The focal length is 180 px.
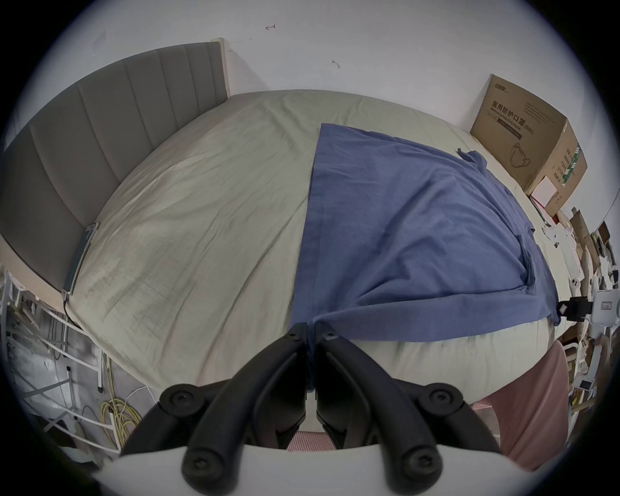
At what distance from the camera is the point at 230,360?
0.131m

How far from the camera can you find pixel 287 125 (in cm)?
38.7

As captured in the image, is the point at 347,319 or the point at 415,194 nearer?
the point at 347,319

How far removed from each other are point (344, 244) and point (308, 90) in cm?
92.1

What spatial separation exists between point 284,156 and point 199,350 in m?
0.311

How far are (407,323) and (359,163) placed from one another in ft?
0.845

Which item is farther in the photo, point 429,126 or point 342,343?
point 429,126

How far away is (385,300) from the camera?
0.159 meters

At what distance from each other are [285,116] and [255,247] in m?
0.436

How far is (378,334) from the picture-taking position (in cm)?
14.0

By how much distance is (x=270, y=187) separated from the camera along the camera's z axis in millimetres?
250

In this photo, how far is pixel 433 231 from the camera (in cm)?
20.8

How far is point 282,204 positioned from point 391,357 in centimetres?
21.2

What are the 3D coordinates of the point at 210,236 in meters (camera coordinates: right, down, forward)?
(-0.120, -0.015, 0.200)

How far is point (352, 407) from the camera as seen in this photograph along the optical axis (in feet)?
0.176

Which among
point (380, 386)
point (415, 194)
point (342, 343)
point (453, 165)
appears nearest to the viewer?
point (380, 386)

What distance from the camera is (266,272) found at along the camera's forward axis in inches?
7.02

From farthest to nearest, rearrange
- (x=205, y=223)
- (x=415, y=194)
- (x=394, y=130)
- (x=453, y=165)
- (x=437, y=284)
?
(x=394, y=130)
(x=453, y=165)
(x=415, y=194)
(x=205, y=223)
(x=437, y=284)

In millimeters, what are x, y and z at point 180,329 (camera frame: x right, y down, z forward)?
(-126, 79, 139)

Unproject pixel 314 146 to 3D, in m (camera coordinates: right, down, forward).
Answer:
(0.007, -0.202, 0.325)

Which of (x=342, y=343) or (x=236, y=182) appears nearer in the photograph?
(x=342, y=343)

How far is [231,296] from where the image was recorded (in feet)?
0.533

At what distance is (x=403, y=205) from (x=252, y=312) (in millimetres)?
234
